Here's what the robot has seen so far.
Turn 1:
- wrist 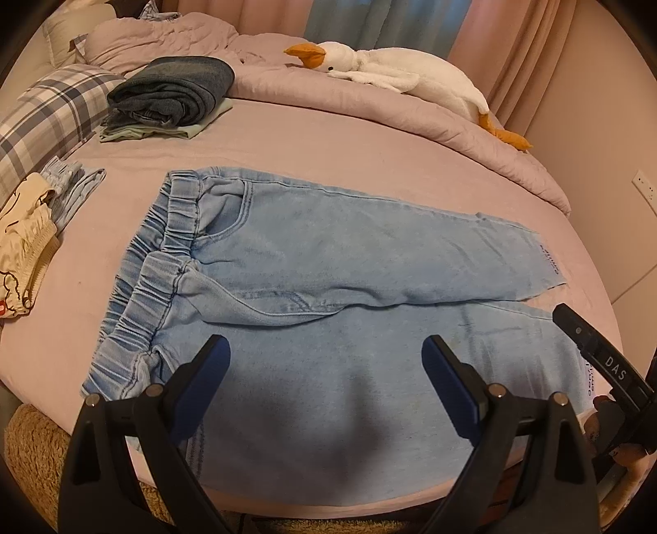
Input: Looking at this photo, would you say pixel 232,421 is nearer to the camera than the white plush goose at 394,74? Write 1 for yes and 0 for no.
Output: 1
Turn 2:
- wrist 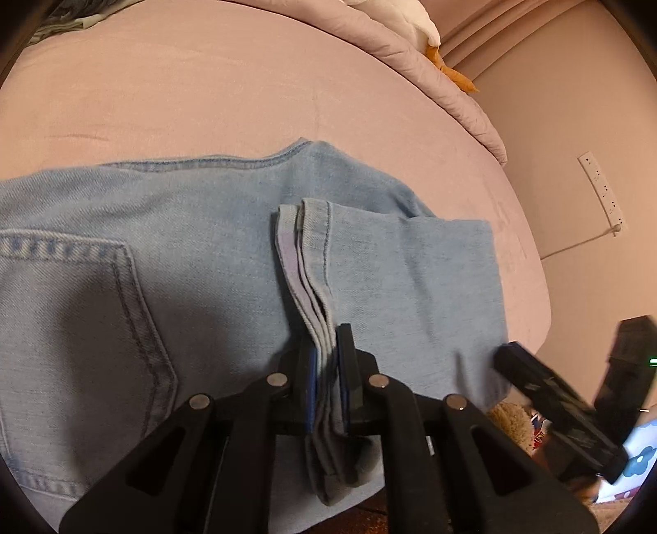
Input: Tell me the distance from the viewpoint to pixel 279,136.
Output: 16 cm
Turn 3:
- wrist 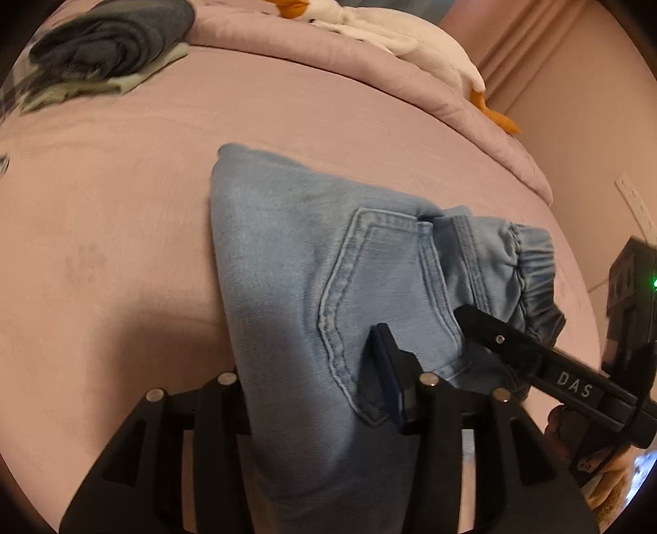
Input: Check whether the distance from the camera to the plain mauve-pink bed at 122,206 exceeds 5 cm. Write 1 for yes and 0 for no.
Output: 1
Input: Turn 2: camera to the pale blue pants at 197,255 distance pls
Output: 10 cm
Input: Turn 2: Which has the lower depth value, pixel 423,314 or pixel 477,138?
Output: pixel 423,314
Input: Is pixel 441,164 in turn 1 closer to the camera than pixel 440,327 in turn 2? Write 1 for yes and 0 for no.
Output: 0
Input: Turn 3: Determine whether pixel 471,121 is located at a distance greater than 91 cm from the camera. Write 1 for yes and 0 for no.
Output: 0
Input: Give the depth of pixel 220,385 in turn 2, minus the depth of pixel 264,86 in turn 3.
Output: -15 cm
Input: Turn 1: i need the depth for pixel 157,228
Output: 18 cm
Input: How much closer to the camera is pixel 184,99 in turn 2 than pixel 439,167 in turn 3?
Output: 17 cm
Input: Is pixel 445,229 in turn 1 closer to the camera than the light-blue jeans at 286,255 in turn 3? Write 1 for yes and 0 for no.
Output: 0
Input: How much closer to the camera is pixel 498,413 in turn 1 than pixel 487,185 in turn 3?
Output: 32 cm
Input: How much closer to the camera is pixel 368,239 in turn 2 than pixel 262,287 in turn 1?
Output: 4 cm
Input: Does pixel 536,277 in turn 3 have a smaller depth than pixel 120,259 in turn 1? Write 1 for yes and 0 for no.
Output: 1
